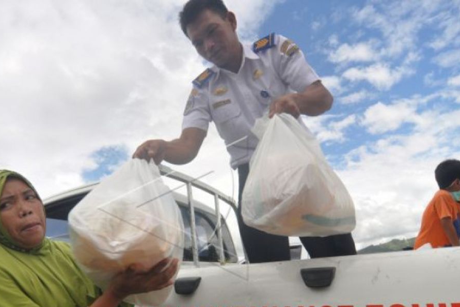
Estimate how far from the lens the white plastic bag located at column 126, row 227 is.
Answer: 4.5 ft
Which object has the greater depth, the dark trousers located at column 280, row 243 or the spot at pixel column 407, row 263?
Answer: the dark trousers located at column 280, row 243
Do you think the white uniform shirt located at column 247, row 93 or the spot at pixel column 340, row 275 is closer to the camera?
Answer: the spot at pixel column 340, row 275
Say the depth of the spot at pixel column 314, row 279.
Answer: 4.7 ft
